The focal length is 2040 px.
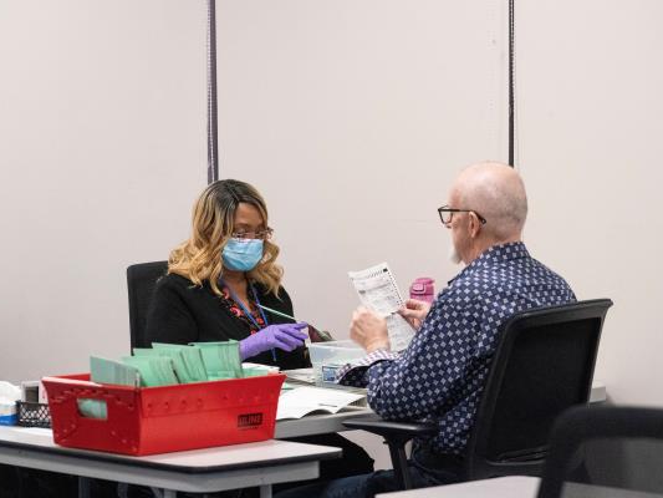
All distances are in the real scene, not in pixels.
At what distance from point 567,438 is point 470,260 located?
9.32 feet

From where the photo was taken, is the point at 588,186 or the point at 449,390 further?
the point at 588,186

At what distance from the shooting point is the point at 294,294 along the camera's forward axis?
8.29m

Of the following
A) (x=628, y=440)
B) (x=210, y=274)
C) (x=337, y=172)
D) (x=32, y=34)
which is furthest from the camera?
(x=32, y=34)

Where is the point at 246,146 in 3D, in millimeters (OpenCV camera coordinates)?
(-353, -428, 8511)

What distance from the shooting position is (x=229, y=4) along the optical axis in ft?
28.2

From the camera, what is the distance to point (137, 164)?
905cm

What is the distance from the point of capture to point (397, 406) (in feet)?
15.1

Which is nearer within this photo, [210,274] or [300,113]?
[210,274]

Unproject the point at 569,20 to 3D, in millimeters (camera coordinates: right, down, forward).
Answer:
(783, -752, 6712)

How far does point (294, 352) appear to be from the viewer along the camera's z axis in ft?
21.8

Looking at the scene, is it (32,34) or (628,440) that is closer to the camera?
(628,440)

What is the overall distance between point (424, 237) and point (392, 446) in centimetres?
282

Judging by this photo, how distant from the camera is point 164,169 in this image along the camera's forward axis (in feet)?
29.2

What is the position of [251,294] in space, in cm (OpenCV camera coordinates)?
(-26, 15, 669)

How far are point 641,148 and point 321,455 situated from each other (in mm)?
2558

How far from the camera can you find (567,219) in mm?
6718

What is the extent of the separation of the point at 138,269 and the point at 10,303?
10.9 ft

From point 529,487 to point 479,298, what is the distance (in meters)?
0.86

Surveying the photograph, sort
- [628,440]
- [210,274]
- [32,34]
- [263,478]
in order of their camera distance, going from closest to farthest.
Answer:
[628,440], [263,478], [210,274], [32,34]

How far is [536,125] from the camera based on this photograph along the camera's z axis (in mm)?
6857

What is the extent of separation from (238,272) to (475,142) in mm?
1032

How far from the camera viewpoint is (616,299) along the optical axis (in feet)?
21.4
